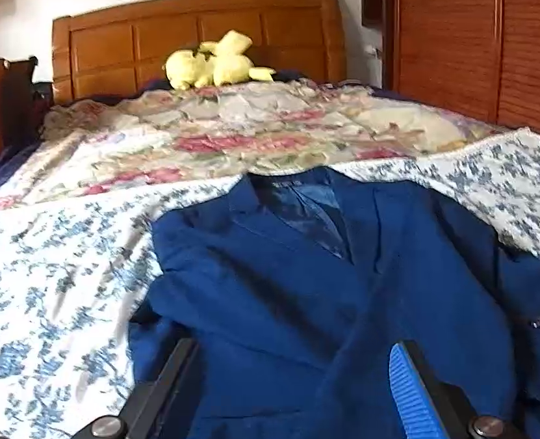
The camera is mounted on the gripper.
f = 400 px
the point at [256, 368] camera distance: 1.0 ft
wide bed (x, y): [57, 125]
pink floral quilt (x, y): [238, 137]
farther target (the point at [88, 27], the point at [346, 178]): the point at [88, 27]
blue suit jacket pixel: [304, 268]
